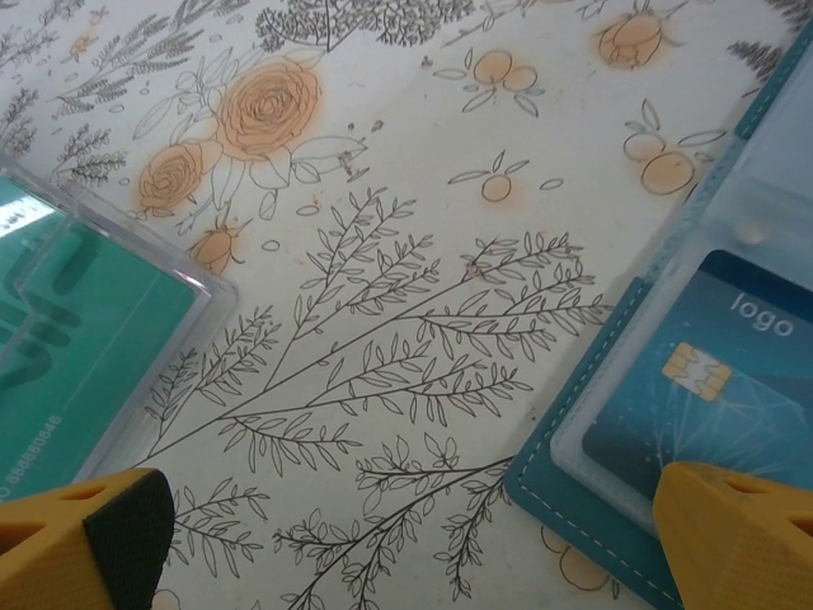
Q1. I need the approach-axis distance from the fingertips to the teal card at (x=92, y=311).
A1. 0.047 meters

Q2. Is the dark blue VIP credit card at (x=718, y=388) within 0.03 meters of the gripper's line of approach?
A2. No

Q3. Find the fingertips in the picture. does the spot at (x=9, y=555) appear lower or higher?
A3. Lower

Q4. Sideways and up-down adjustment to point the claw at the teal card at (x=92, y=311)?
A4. Left 0.084 meters; up 0.014 meters

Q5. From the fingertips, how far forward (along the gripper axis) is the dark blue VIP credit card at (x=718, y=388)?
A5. 0.016 meters

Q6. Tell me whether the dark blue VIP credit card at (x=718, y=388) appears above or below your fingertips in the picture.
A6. Above

